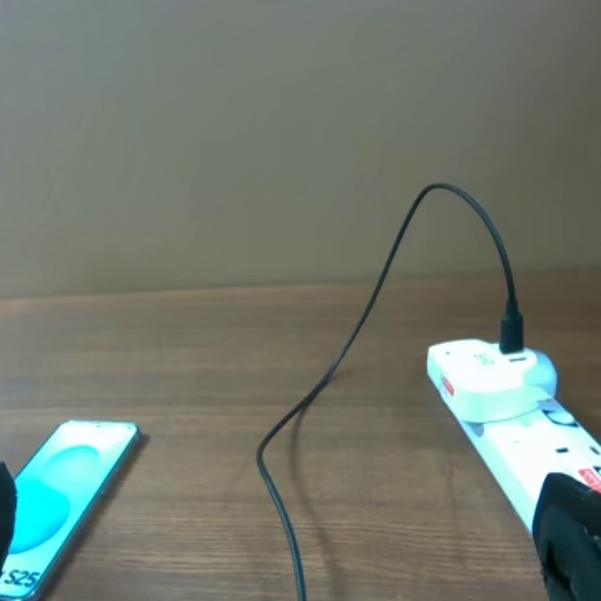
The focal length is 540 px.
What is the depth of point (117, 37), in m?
0.547
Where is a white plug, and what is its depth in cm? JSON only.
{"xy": [493, 384], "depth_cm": 34.0}
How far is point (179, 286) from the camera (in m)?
0.665
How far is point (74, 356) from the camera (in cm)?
53.6
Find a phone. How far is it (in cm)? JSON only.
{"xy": [64, 478], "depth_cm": 36.7}
